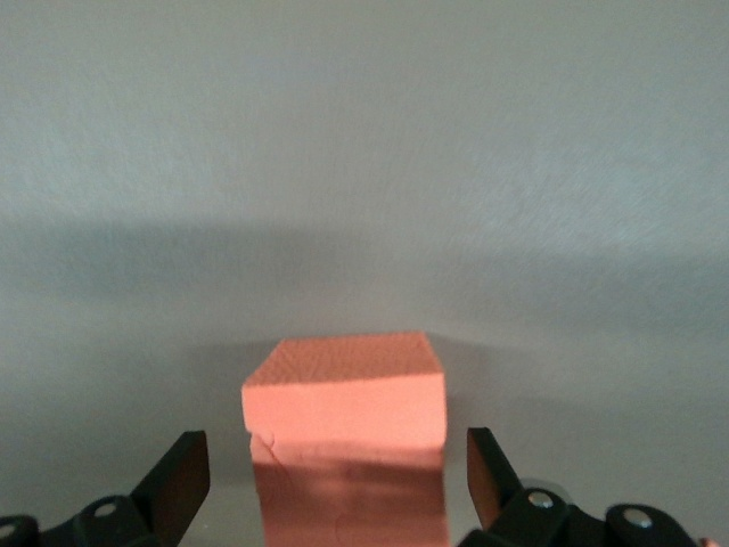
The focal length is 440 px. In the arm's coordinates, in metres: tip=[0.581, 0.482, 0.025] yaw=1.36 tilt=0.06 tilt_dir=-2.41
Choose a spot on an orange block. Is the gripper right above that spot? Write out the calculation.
Orange block: at (345, 393)
Going straight down, the gripper lands at: (338, 435)
Gap right in the picture ≈ 0.006 m
Gap up in the picture ≈ 0.028 m
Picture right, in the arm's axes = (cos(yaw), sin(yaw)) = (cos(1.36), sin(1.36)) = (0.209, 0.978)
Picture up, in the arm's axes = (-sin(yaw), cos(yaw)) = (-0.978, 0.209)
Move = gap right × picture right + gap up × picture up = 0.006 × (0.209, 0.978) + 0.028 × (-0.978, 0.209) = (-0.026, 0.012) m
New position = tip + move = (0.581, 0.482) + (-0.026, 0.012) = (0.555, 0.494) m
Distance to move = √((-0.026)² + 0.012²) = 0.029 m
Lined up (within 0.02 m)? 0.029 ≥ 0.02, so no
